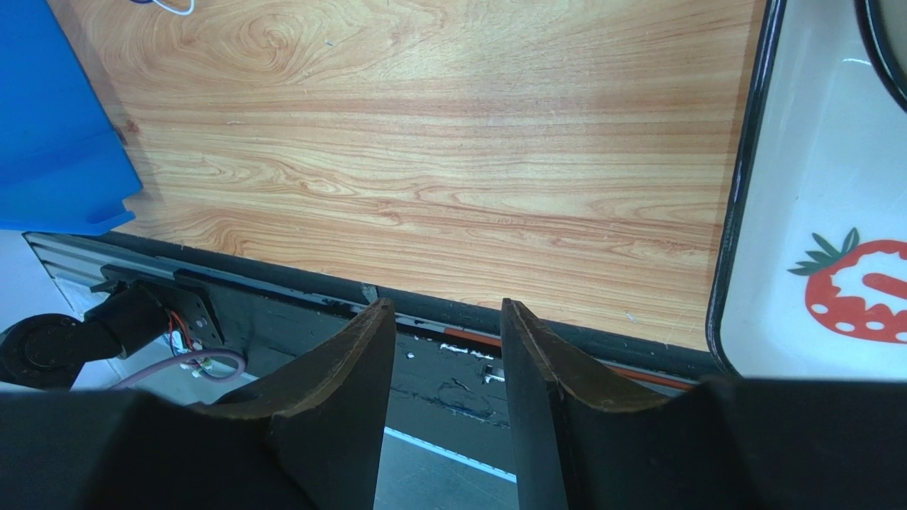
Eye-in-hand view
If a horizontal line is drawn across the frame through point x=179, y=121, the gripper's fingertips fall below it.
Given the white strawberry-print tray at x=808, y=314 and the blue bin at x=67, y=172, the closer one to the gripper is the white strawberry-print tray.
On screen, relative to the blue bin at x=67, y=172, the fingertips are lower.
